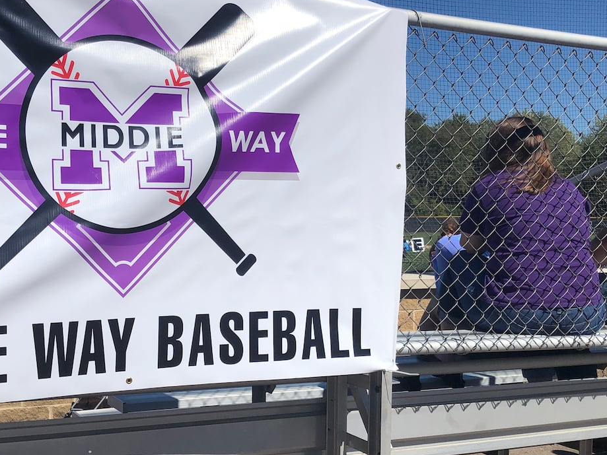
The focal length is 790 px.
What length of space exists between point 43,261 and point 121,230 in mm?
248

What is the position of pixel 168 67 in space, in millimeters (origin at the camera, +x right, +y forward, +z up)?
(-409, 2377, 484)

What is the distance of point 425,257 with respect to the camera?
403 cm

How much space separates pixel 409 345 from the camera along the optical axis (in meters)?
2.85

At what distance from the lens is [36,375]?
214 cm

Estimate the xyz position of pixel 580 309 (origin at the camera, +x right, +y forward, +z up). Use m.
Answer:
(1.11, 3.27, -0.33)

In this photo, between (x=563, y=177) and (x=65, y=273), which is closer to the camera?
(x=65, y=273)

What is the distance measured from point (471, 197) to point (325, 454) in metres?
1.18

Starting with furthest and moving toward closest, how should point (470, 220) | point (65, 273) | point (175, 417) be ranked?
point (470, 220), point (175, 417), point (65, 273)

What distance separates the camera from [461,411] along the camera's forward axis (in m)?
3.20

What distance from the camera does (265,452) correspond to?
2809 millimetres

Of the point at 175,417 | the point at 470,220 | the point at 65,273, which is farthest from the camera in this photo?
the point at 470,220

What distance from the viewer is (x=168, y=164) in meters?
2.36

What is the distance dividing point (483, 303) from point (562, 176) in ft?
2.88

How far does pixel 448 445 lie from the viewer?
10.5 feet

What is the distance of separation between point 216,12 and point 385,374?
1.34 m

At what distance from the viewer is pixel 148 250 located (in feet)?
7.64

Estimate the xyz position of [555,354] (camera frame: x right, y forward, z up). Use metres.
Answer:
(1.10, 3.55, -0.56)

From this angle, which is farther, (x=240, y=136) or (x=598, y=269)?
(x=598, y=269)

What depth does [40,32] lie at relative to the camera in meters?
2.19

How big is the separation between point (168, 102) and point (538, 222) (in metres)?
1.65

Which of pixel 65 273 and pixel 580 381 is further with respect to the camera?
pixel 580 381

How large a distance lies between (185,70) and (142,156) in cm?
30
